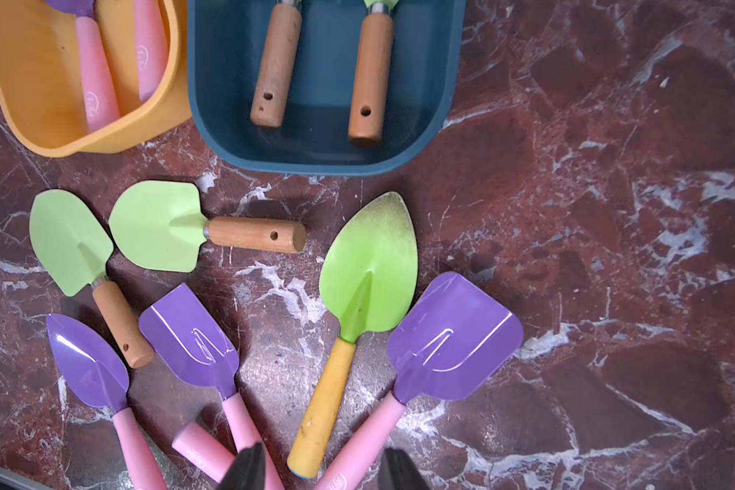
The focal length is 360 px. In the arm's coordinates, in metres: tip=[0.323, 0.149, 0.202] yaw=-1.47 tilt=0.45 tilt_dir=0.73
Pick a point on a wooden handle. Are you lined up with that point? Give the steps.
Wooden handle: at (280, 236)
Where the gripper would land: (390, 303)
Offset right in the image ≈ -0.079 m
Offset up in the image ≈ 0.048 m
Image right, in the arm's axes = (cos(yaw), sin(yaw)) = (cos(-1.47), sin(-1.47)) = (0.101, -0.995)
Image up, in the arm's axes = (-sin(yaw), cos(yaw)) = (0.995, 0.101)
Move = offset right × image right + offset up × image up = -0.079 × (0.101, -0.995) + 0.048 × (0.995, 0.101) = (0.040, 0.083) m
Target = tip + move = (0.323, 0.149) + (0.040, 0.083) = (0.363, 0.232) m
Distance to move = √(0.040² + 0.083²) = 0.092 m
Lined up (within 0.02 m)? 0.092 ≥ 0.02, so no
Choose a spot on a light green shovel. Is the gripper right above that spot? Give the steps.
Light green shovel: at (369, 272)
Where the gripper would land: (390, 303)
Offset right in the image ≈ -0.017 m
Offset up in the image ≈ 0.022 m
Image right, in the arm's axes = (cos(yaw), sin(yaw)) = (cos(-1.47), sin(-1.47)) = (0.101, -0.995)
Image up, in the arm's axes = (-sin(yaw), cos(yaw)) = (0.995, 0.101)
Move = offset right × image right + offset up × image up = -0.017 × (0.101, -0.995) + 0.022 × (0.995, 0.101) = (0.020, 0.019) m
Target = tip + move = (0.323, 0.149) + (0.020, 0.019) = (0.343, 0.168) m
Distance to move = √(0.020² + 0.019²) = 0.028 m
Lined up (within 0.02 m)? 0.028 ≥ 0.02, so no
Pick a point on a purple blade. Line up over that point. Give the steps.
Purple blade: at (458, 334)
Where the gripper would land: (390, 303)
Offset right in the image ≈ 0.049 m
Offset up in the image ≈ -0.015 m
Image right, in the arm's axes = (cos(yaw), sin(yaw)) = (cos(-1.47), sin(-1.47)) = (0.101, -0.995)
Image up, in the arm's axes = (-sin(yaw), cos(yaw)) = (0.995, 0.101)
Move = offset right × image right + offset up × image up = 0.049 × (0.101, -0.995) + (-0.015) × (0.995, 0.101) = (-0.010, -0.050) m
Target = tip + move = (0.323, 0.149) + (-0.010, -0.050) = (0.313, 0.099) m
Distance to move = √((-0.010)² + (-0.050)²) = 0.051 m
Lined up already (within 0.02 m)? 0.051 ≥ 0.02, so no
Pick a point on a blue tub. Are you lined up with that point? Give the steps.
Blue tub: at (308, 146)
Where the gripper would land: (390, 303)
Offset right in the image ≈ -0.066 m
Offset up in the image ≈ 0.111 m
Image right, in the arm's axes = (cos(yaw), sin(yaw)) = (cos(-1.47), sin(-1.47)) = (0.101, -0.995)
Image up, in the arm's axes = (-sin(yaw), cos(yaw)) = (0.995, 0.101)
Move = offset right × image right + offset up × image up = -0.066 × (0.101, -0.995) + 0.111 × (0.995, 0.101) = (0.104, 0.077) m
Target = tip + move = (0.323, 0.149) + (0.104, 0.077) = (0.427, 0.226) m
Distance to move = √(0.104² + 0.077²) = 0.129 m
Lined up (within 0.02 m)? 0.129 ≥ 0.02, so no
